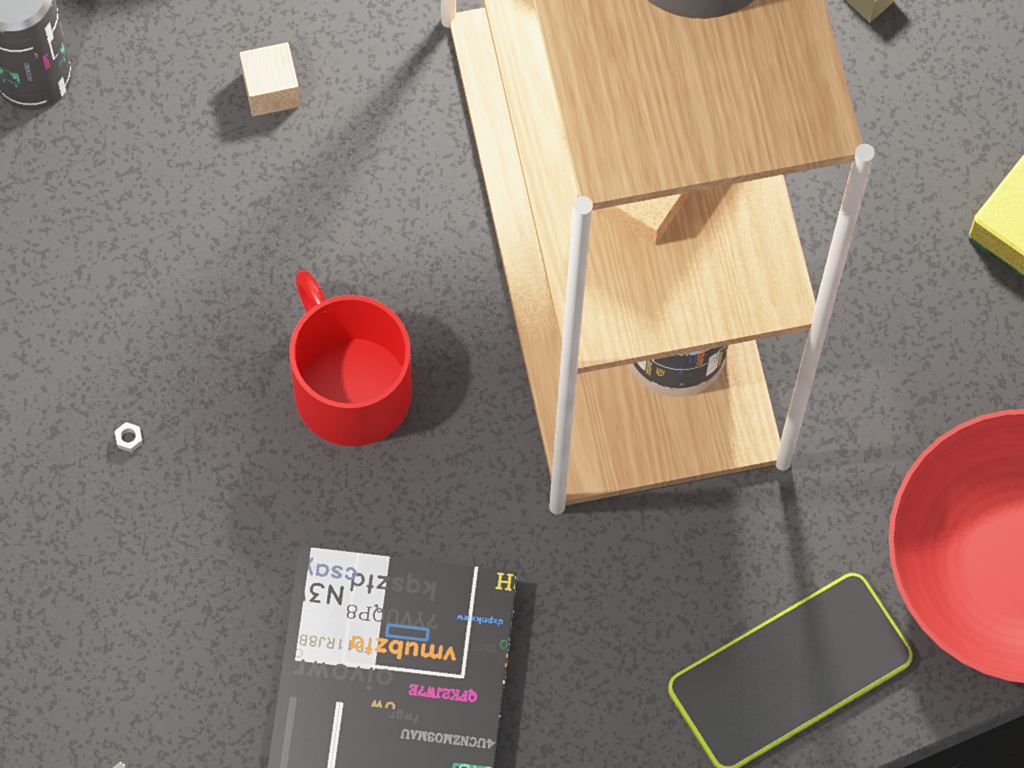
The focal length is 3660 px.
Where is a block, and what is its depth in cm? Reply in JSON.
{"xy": [270, 79], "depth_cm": 249.1}
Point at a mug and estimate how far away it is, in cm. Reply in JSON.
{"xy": [349, 366], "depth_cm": 245.2}
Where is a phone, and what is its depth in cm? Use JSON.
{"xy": [790, 672], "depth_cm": 238.0}
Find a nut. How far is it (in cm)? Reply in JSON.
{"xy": [128, 429], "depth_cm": 243.3}
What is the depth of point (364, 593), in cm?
237.8
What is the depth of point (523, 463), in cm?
243.5
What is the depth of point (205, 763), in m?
2.362
